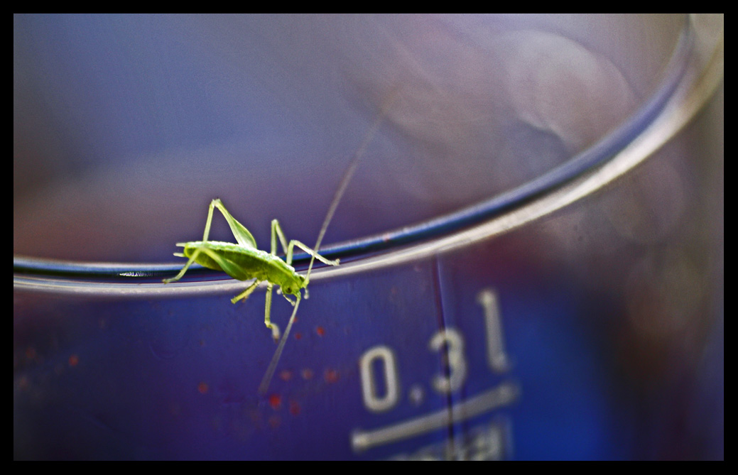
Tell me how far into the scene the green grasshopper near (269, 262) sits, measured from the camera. The depth of the green grasshopper near (269, 262) is 2.3 in.
